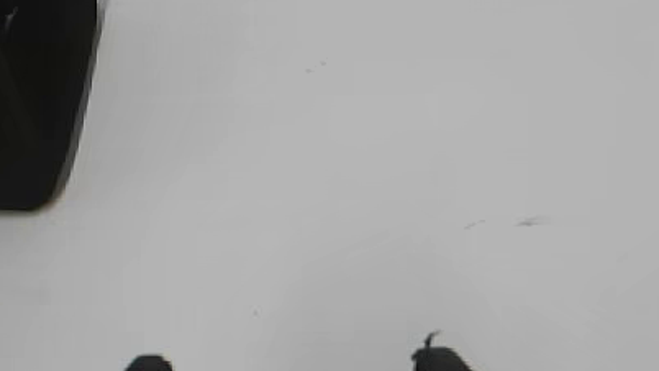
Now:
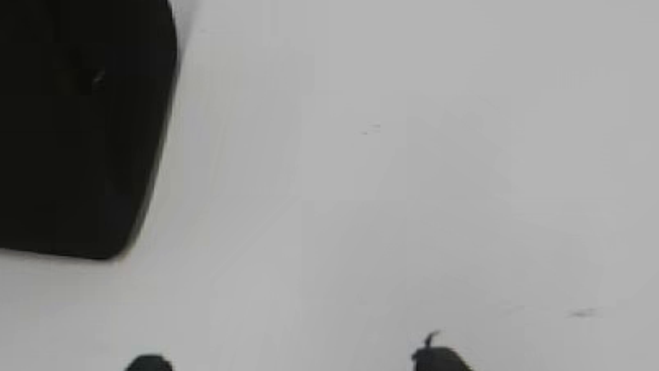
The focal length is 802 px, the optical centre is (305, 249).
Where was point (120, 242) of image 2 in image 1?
[44, 194]
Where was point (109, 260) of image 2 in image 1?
[30, 212]
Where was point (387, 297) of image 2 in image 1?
[332, 228]
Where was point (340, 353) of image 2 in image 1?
[286, 285]
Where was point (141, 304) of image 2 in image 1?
[71, 253]
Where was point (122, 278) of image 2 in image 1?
[49, 229]
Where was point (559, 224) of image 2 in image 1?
[499, 147]
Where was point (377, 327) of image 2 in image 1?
[324, 257]
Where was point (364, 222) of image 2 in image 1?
[302, 159]
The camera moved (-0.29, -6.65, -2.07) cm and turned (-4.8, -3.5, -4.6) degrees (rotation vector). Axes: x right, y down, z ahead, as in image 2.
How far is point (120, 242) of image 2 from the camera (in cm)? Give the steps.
Same point in image 1: (44, 194)
Lens distortion: small
Corrected for the turn = (44, 194) rotated by (4.8, 3.5, 4.6) degrees = (103, 109)
Disparity in y = 109 - 242 = -133 px
Pixels from centre = 109 - 249 = -140 px
Depth = (focal length * move down - pixels from centre * move ahead) / disparity = (802 * (-6.65) - (-140) * (-2.07)) / (-133) = (-5333.3 - 289.8) / (-133) = -5623.1 / (-133) = 42.3 cm
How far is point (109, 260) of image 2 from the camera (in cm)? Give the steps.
Same point in image 1: (30, 212)
Lens distortion: small
Corrected for the turn = (30, 212) rotated by (4.8, 3.5, 4.6) degrees = (88, 126)
Disparity in y = 126 - 260 = -134 px
Pixels from centre = 126 - 249 = -123 px
Depth = (focal length * move down - pixels from centre * move ahead) / disparity = (802 * (-6.65) - (-123) * (-2.07)) / (-134) = (-5333.3 - 254.61) / (-134) = -5587.91 / (-134) = 41.7 cm
